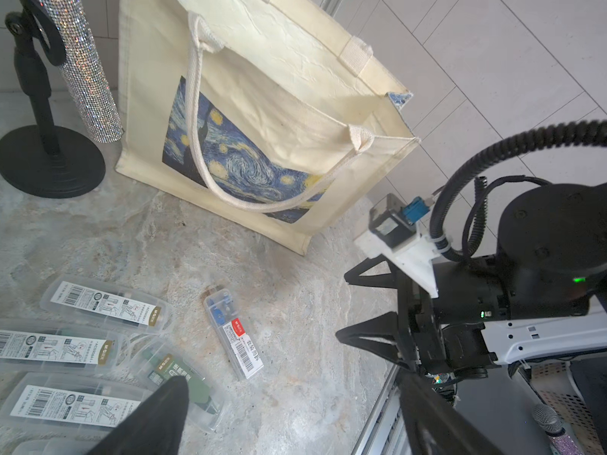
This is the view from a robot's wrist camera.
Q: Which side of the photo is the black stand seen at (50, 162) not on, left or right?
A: right
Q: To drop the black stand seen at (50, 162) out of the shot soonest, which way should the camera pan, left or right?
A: right
